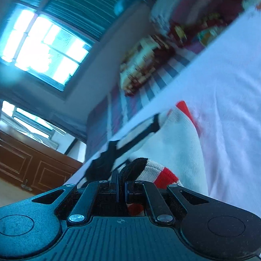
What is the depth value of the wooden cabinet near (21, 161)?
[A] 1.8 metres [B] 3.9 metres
[A]
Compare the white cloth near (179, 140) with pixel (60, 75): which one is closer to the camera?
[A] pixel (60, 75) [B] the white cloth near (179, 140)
[B]
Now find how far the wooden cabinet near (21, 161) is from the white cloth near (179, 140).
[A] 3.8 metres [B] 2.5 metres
[B]
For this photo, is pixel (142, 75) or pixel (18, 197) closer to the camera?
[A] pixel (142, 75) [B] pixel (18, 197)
[A]
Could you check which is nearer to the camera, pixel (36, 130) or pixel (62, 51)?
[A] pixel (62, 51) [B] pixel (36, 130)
[A]
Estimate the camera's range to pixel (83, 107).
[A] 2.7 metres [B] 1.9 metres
[B]
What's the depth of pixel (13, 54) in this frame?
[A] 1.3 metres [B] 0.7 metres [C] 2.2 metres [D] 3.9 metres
[A]
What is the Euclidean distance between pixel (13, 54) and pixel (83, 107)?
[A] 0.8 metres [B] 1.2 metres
[B]
